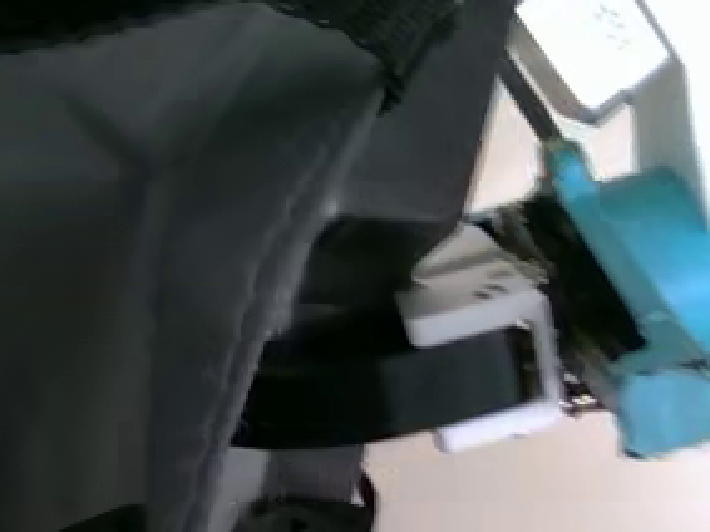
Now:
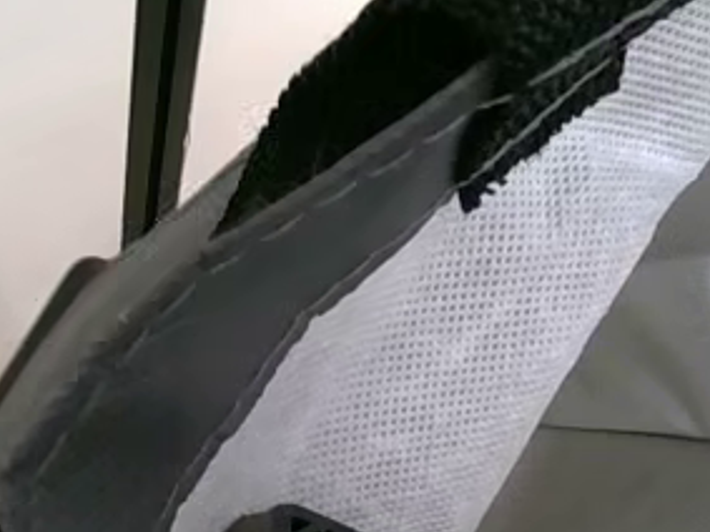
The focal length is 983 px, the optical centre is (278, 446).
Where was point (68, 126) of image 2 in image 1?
out of view
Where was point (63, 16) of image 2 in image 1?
out of view
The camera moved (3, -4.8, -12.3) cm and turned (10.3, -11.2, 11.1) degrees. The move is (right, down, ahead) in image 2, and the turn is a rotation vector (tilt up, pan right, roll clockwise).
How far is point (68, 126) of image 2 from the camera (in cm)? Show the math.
In image 1: out of view, so can't triangulate
Estimated depth ≈ 46.1 cm
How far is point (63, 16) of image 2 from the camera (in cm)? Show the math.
In image 1: out of view, so can't triangulate
Estimated depth ≈ 41.1 cm
